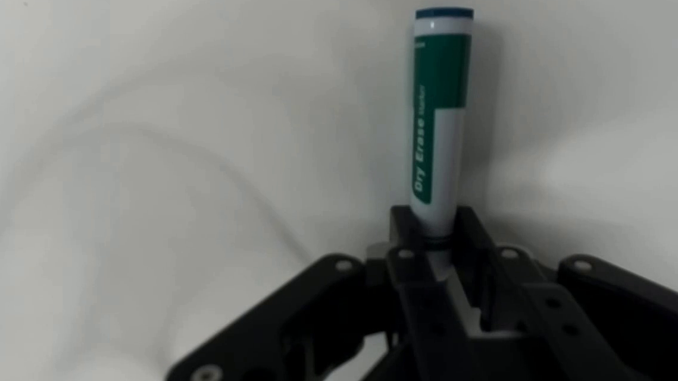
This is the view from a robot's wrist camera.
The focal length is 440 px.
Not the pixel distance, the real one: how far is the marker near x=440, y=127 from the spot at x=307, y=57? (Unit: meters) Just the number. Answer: 0.058
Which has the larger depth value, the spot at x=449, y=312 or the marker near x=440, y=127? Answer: marker near x=440, y=127
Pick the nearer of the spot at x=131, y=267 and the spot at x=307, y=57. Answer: spot at x=307, y=57
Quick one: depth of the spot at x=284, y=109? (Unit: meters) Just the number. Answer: 0.170
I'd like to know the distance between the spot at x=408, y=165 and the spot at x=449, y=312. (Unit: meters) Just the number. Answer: 0.082
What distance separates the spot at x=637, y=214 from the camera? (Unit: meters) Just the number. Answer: 0.160
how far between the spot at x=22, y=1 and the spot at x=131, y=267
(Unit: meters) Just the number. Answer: 0.116
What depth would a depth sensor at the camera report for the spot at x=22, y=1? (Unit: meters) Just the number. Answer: 0.175
